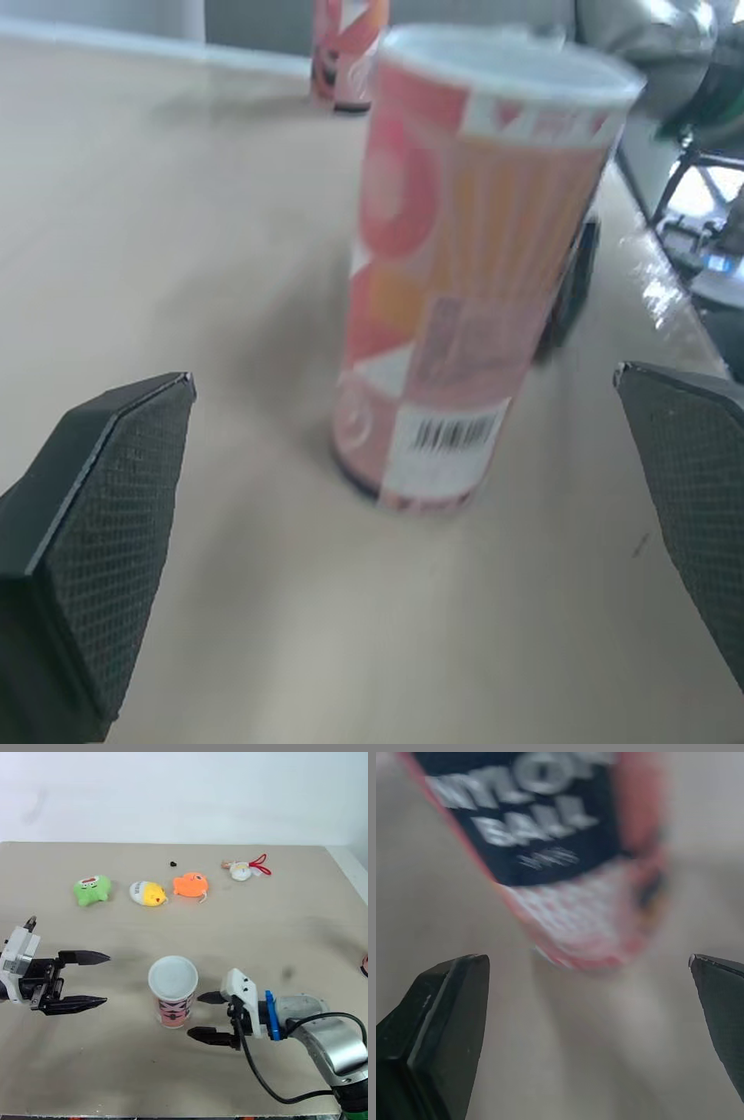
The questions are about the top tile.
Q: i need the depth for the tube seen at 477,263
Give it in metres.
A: roughly 0.155 metres
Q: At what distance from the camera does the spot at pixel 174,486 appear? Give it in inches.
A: roughly 3.6 inches
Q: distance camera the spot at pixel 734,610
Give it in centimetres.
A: roughly 7.2 centimetres
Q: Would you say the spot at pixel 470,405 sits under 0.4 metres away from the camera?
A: yes
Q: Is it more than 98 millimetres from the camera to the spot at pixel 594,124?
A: yes
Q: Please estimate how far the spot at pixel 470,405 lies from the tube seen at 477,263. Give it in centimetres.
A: roughly 4.6 centimetres
